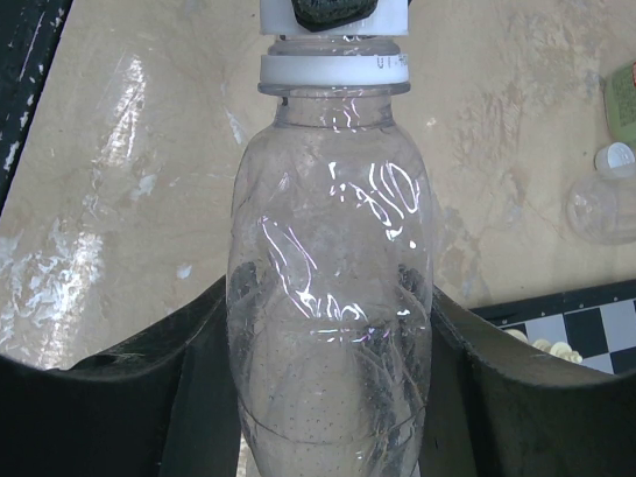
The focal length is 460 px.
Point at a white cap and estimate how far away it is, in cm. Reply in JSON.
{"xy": [616, 155], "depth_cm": 39.2}
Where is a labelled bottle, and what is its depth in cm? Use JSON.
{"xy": [329, 273], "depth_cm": 8.7}
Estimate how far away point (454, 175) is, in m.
0.36
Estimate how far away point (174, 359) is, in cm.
7.4
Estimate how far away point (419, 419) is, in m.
0.10
